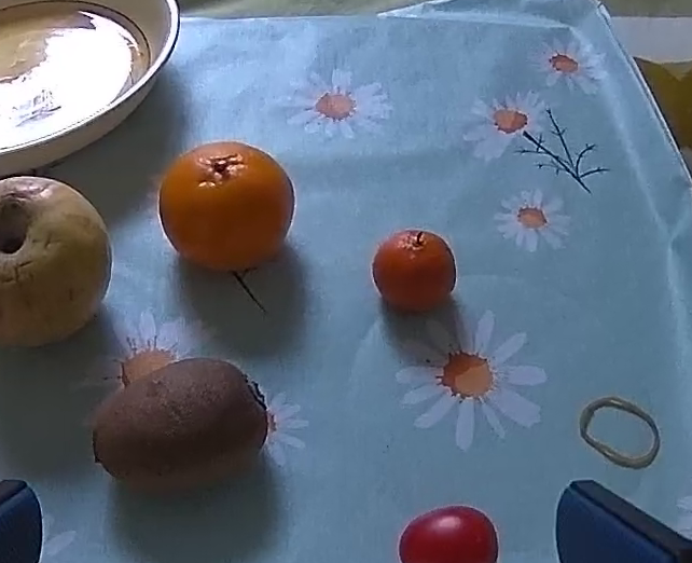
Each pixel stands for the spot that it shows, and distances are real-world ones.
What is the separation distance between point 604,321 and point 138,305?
0.212m

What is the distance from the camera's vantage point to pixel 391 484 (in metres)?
0.306

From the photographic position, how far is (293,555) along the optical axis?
28.5 cm

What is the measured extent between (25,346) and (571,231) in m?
0.266

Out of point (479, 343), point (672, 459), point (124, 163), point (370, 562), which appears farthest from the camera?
point (124, 163)

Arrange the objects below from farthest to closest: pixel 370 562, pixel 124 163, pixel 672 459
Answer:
pixel 124 163
pixel 672 459
pixel 370 562

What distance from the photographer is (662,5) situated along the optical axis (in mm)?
791

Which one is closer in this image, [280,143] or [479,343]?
[479,343]

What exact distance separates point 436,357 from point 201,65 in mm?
232

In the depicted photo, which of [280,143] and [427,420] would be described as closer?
[427,420]

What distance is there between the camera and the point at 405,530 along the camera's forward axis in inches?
11.07

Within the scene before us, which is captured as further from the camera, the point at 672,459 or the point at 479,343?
the point at 479,343

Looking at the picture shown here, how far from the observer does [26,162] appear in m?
0.374

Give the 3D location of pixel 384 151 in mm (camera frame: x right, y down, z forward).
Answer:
(20, -68, 419)

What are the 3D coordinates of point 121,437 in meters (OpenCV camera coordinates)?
(-0.081, 0.057, 0.281)

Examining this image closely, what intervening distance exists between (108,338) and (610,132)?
29.6 cm

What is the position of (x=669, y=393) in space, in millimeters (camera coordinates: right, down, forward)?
(144, 49, 335)

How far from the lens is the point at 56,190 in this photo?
0.312m

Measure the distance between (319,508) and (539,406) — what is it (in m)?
0.103

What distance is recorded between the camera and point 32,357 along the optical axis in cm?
33.1

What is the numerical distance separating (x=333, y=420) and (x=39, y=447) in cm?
12.1

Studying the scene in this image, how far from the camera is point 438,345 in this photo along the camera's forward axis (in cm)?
34.7

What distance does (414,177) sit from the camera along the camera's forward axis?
1.342ft
